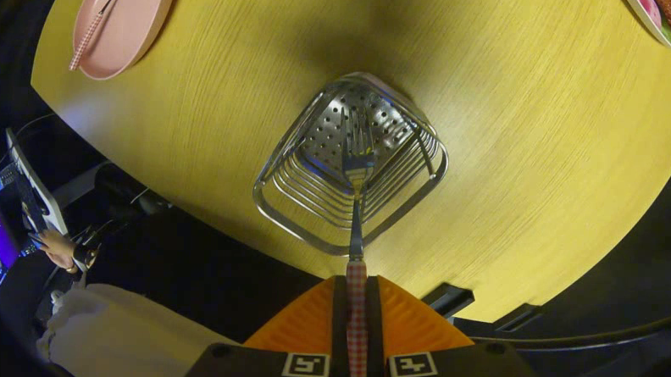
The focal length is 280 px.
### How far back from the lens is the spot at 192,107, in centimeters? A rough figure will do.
24 centimeters

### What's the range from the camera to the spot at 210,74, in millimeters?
217 millimeters

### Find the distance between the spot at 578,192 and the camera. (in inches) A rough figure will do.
8 inches

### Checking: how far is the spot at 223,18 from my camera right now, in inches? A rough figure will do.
7 inches

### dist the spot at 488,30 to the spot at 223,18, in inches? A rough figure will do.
9 inches

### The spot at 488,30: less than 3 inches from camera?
no

